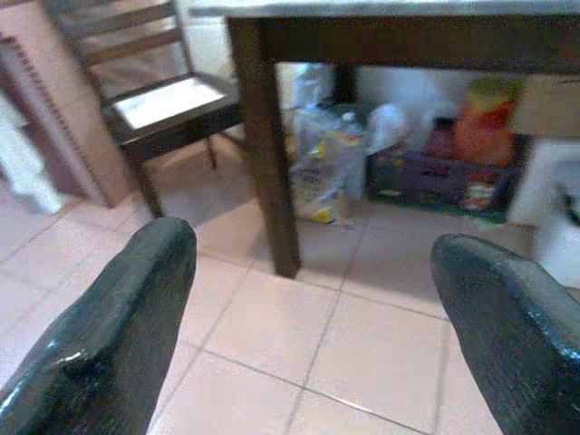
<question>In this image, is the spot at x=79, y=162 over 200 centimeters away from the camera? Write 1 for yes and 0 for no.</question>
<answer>0</answer>
